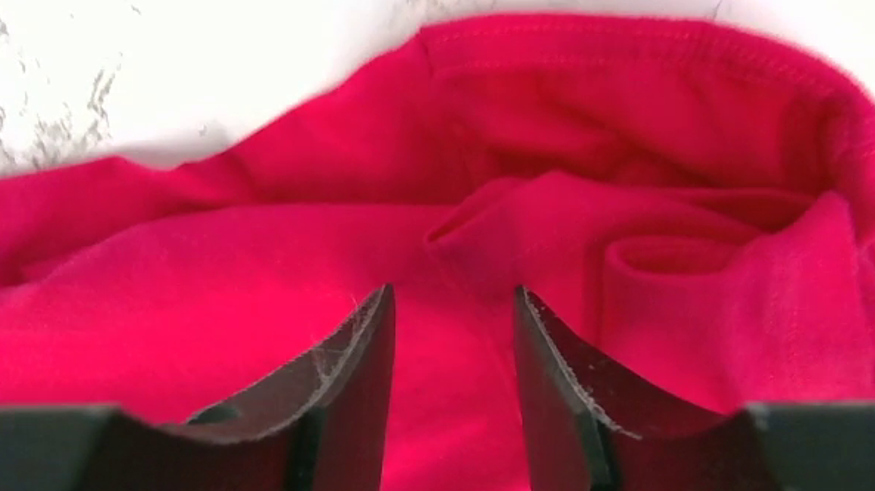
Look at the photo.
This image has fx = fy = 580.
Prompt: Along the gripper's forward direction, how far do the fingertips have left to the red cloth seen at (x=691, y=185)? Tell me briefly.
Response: Still 34 mm.

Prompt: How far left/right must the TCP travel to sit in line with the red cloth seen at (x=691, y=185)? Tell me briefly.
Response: Roughly 68 mm to the right.

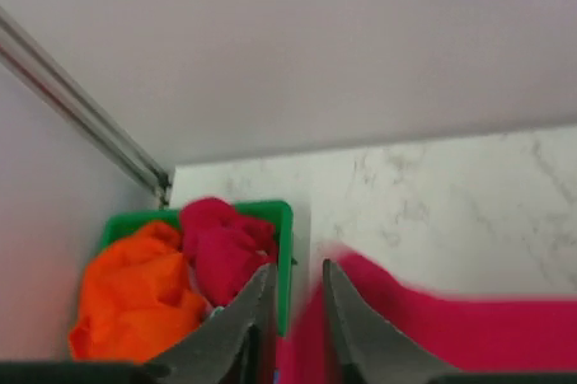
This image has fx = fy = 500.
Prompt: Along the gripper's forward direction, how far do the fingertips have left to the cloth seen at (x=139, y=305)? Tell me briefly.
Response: Still 164 mm.

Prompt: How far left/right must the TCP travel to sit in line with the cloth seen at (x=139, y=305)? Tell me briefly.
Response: Roughly 162 mm to the left.

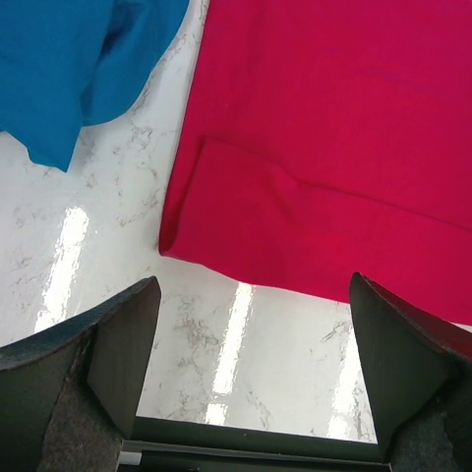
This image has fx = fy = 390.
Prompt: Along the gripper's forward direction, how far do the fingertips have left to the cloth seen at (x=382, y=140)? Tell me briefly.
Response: Still 239 mm.

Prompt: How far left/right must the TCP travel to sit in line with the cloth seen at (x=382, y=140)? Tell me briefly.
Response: Roughly 127 mm to the right.

